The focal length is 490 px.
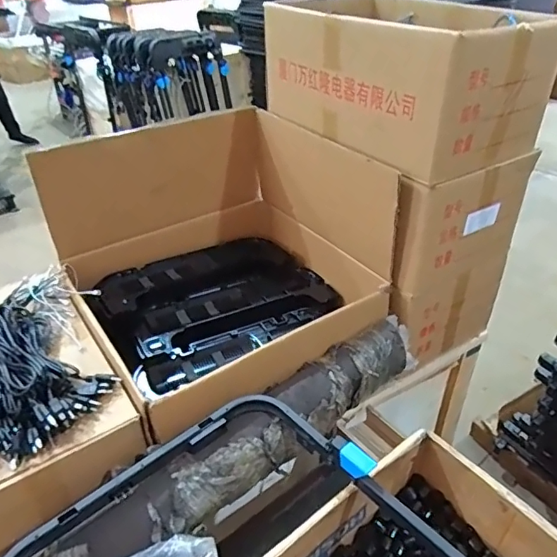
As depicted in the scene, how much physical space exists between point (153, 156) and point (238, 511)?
0.875m

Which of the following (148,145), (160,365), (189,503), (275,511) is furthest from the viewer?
(148,145)

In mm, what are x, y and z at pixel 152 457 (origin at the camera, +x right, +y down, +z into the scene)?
(-200, 284, 779)

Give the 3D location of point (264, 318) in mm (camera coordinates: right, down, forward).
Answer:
(-33, 96, 1176)

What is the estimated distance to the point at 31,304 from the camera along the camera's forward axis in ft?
3.462

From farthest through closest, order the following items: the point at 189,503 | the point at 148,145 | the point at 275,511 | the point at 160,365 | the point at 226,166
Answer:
the point at 226,166, the point at 148,145, the point at 160,365, the point at 275,511, the point at 189,503

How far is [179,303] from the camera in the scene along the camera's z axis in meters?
1.201

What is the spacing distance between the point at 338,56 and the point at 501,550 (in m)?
0.925

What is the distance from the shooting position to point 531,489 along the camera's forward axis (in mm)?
1626

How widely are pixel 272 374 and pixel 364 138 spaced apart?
51.6 cm

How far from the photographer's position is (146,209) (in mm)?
1262

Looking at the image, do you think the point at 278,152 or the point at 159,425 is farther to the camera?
the point at 278,152

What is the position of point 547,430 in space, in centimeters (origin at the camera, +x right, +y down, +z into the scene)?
(83.1, 46.9, 148.3)

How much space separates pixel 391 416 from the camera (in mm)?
1337

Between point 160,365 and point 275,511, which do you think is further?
point 160,365

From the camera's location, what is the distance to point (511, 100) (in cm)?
91.1

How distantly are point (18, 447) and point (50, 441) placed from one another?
0.048 metres

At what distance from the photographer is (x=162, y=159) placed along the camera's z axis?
3.983 feet

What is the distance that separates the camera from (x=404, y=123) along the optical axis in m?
0.894

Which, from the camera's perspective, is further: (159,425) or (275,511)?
(275,511)

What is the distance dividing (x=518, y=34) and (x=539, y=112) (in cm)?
21.8

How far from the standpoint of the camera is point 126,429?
81.3cm

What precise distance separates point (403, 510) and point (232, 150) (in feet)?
3.036
